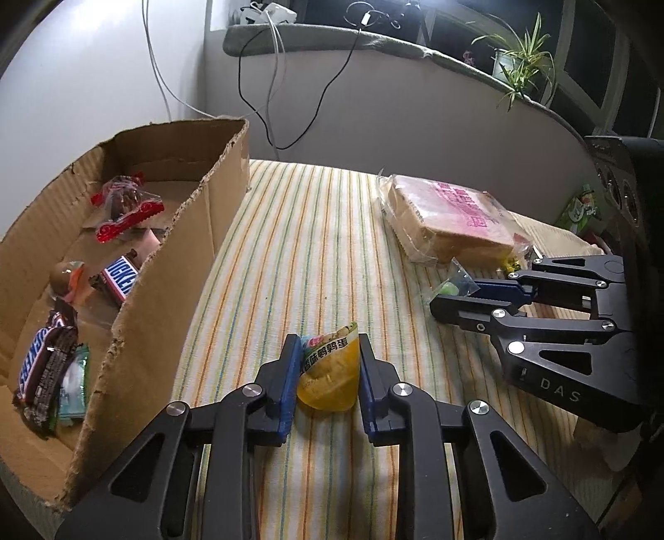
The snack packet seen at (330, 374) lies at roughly 10.2cm from the camera.
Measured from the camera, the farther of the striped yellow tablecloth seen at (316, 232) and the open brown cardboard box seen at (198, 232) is the striped yellow tablecloth.
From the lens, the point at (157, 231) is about 15.4cm away.
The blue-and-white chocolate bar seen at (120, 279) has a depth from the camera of 10.7cm.
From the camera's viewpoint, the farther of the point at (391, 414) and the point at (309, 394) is the point at (309, 394).
